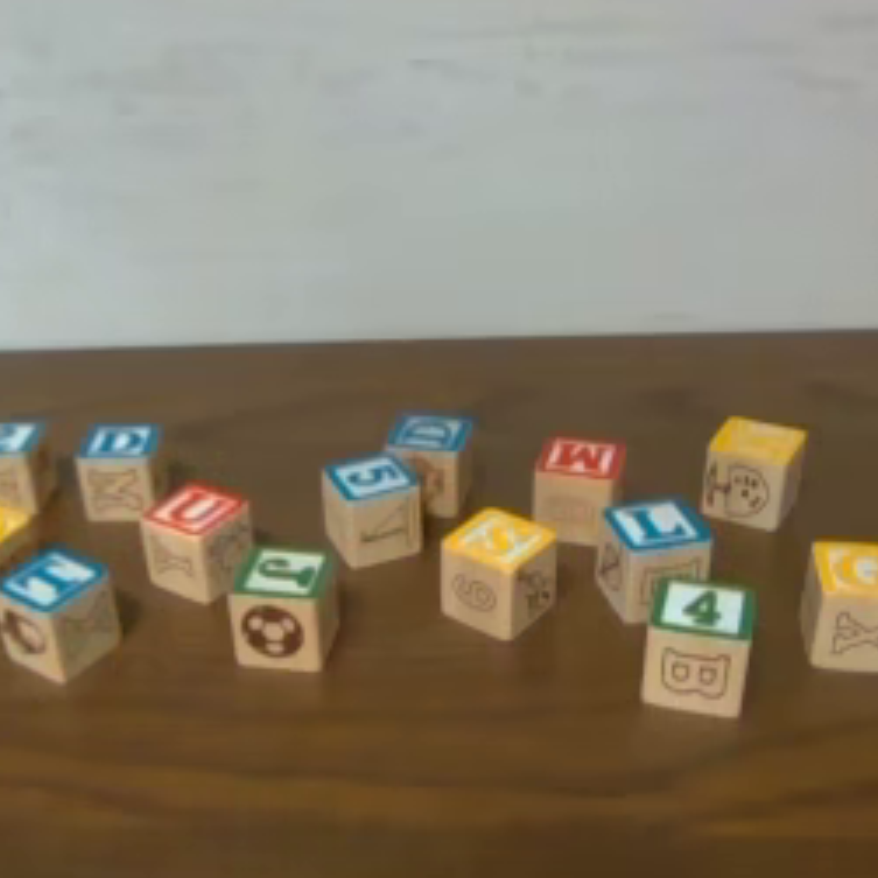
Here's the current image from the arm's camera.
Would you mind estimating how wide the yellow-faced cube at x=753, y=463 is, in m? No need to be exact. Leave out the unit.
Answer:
0.03
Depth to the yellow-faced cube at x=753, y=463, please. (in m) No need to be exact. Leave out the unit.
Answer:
0.43
